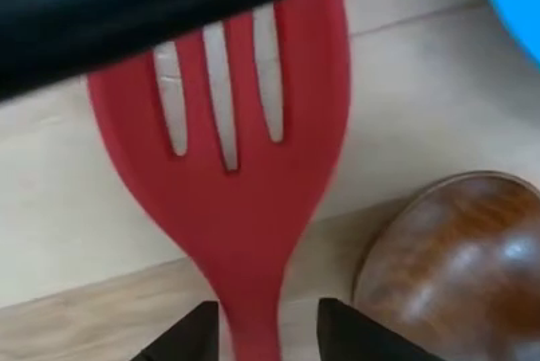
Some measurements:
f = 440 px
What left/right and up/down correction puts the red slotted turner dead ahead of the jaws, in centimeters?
Left: 1 centimeter and up: 3 centimeters

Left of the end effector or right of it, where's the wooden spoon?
Right

